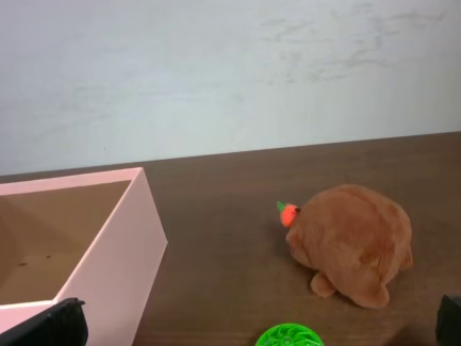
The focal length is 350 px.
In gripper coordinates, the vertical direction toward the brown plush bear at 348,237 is down.
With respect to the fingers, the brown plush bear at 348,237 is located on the right.
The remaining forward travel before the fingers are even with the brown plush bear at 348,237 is 16.9 cm.
